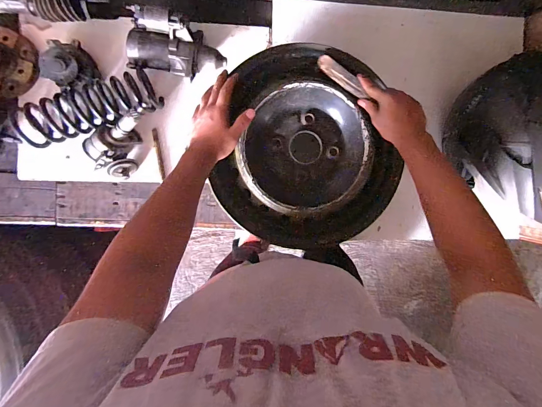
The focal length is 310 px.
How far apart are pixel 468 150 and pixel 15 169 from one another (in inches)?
38.09

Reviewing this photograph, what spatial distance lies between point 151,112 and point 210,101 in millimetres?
222

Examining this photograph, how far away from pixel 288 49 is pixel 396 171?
1.022 ft

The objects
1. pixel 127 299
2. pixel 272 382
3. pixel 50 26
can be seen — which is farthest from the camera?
pixel 50 26

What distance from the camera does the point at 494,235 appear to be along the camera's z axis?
1.259 ft

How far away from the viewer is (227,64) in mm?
682

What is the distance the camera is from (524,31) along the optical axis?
67.4cm

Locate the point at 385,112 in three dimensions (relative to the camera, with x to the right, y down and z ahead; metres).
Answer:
(0.198, -0.156, 0.506)

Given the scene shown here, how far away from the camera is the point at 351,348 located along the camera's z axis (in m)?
0.26

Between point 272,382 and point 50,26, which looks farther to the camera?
point 50,26

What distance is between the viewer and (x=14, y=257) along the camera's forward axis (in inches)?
31.16

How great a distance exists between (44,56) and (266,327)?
0.67 meters

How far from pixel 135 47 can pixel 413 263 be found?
133.0 cm

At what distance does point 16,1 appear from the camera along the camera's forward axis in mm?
652

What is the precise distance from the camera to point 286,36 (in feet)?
2.31

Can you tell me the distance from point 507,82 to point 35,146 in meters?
0.94

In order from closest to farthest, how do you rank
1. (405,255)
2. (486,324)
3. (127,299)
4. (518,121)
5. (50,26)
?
1. (486,324)
2. (127,299)
3. (518,121)
4. (50,26)
5. (405,255)

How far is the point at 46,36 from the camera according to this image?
709mm

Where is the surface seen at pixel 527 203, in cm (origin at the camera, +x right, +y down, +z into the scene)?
(46.5, -0.1, 52.3)

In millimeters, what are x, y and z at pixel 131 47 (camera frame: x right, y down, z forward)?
(-276, -316, 637)

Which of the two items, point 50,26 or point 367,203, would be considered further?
point 50,26

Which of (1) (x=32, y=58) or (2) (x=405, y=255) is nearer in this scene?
(1) (x=32, y=58)

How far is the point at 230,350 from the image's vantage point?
0.27m
